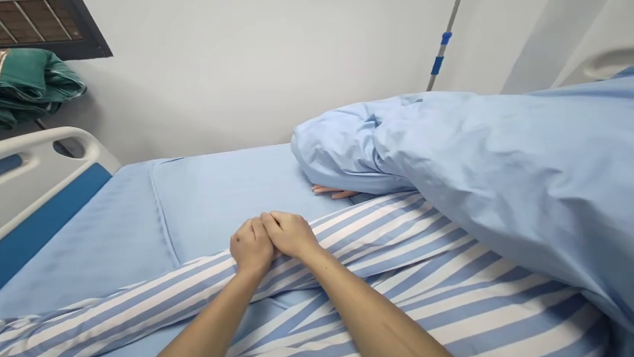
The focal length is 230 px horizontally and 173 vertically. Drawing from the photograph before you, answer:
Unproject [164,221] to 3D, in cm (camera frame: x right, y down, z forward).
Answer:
(-39.4, 14.3, 57.1)

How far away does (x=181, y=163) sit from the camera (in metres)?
0.815

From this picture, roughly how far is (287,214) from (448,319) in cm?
25.3

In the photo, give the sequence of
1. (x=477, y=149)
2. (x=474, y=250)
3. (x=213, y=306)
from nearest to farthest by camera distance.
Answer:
(x=213, y=306), (x=477, y=149), (x=474, y=250)

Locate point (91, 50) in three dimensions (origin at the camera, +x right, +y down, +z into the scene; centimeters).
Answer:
(-100.0, -74.4, 83.0)

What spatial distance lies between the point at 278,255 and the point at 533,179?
1.174 ft

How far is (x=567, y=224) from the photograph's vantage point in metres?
0.247

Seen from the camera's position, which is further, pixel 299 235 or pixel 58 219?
pixel 58 219

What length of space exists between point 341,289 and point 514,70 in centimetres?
142.1

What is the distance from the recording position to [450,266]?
401 mm

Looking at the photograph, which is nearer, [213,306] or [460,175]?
[213,306]

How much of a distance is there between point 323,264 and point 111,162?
986 millimetres

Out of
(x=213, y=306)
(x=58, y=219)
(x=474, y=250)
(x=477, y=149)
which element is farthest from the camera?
(x=58, y=219)

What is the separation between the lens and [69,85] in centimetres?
83.2

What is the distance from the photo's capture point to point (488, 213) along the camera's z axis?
0.302 m

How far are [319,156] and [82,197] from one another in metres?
0.729

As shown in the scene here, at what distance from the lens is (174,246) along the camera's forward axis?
50.9cm

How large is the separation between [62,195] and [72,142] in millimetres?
800

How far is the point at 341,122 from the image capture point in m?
0.532

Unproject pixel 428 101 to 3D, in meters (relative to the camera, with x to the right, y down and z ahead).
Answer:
(0.208, -0.193, 0.442)

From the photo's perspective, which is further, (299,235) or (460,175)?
(299,235)

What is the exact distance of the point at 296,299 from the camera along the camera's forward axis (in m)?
0.419

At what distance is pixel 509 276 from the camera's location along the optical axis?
361 mm
